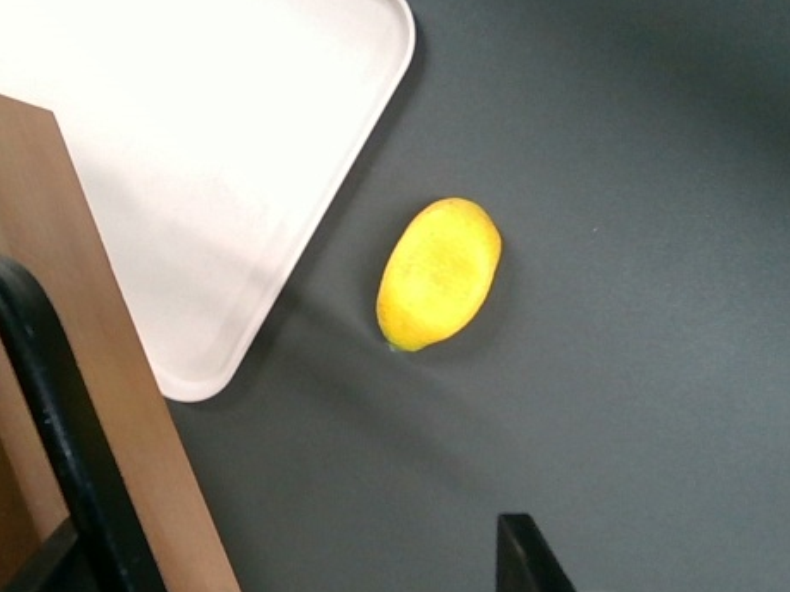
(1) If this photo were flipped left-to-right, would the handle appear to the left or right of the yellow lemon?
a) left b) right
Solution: b)
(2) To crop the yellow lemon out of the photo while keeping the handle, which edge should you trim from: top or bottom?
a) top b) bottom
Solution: a)
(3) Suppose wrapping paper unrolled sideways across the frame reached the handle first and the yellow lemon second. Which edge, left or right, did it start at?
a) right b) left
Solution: b)
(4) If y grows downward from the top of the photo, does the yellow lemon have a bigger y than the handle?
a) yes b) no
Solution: b)
